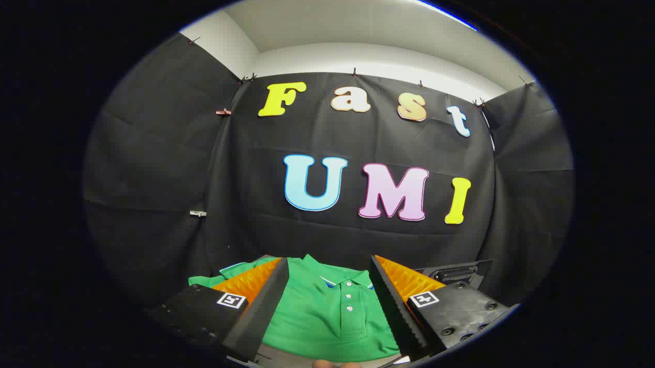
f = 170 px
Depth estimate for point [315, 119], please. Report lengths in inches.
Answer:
34.8 in
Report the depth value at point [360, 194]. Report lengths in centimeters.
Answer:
82.2 cm
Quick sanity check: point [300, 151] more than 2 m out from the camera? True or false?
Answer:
false
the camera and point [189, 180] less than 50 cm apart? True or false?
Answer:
false
